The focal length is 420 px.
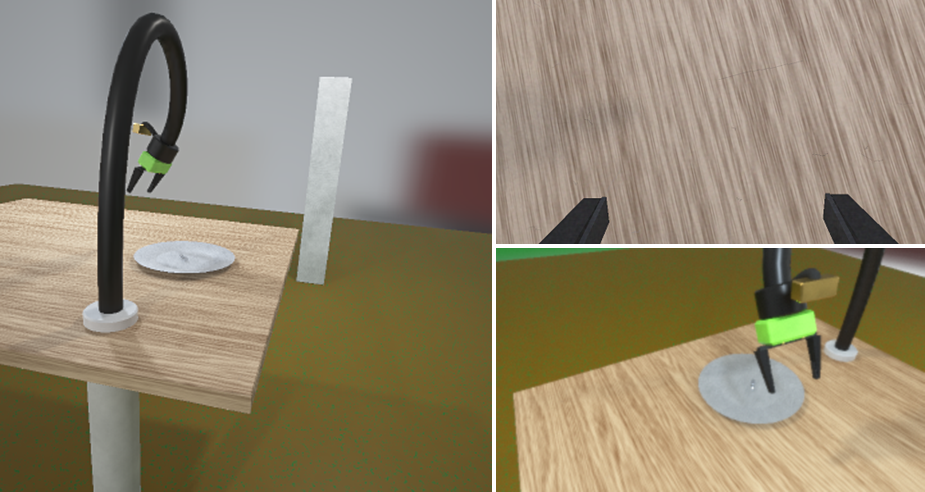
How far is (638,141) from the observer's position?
312mm

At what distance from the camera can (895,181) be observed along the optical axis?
0.930ft

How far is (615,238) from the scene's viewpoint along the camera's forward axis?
30.1 centimetres

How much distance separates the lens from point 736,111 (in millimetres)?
306

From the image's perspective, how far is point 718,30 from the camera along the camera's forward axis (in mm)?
319

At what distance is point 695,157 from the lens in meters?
0.304

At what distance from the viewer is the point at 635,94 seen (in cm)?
31.9

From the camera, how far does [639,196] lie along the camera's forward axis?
0.304 meters

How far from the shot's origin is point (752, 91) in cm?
30.7
